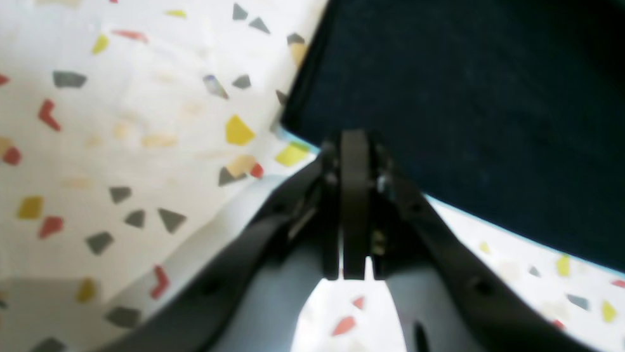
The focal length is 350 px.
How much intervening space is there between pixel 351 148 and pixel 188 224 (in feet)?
0.248

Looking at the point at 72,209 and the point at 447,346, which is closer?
the point at 447,346

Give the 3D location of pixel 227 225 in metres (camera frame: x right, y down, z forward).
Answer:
(-0.034, 0.020, 0.145)

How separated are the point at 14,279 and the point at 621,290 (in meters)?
0.284

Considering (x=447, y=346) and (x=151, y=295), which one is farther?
(x=151, y=295)

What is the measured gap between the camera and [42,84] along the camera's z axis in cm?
14.2

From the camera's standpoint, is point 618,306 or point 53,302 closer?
point 53,302

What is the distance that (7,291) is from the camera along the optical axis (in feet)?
0.426

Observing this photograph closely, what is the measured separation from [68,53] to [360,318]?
16.0cm

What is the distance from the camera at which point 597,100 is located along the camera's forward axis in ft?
0.633

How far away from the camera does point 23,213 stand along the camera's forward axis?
13.4 centimetres

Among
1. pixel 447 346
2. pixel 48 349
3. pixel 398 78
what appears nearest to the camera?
pixel 447 346

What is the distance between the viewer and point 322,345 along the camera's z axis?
14.4 centimetres

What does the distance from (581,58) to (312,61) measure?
17.1 cm

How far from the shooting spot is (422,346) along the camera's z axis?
0.077 meters

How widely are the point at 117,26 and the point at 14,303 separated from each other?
110 mm

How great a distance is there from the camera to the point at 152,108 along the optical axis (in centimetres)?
14.8

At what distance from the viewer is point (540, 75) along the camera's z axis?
7.40 inches

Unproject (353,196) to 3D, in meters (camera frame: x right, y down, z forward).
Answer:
(0.012, 0.006, 0.098)

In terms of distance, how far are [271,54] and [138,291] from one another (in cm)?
11.1

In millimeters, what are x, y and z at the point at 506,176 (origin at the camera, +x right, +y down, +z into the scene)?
(103, 1, 173)

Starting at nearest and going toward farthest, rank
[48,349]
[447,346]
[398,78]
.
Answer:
[447,346] → [48,349] → [398,78]

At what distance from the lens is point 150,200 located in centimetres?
14.2
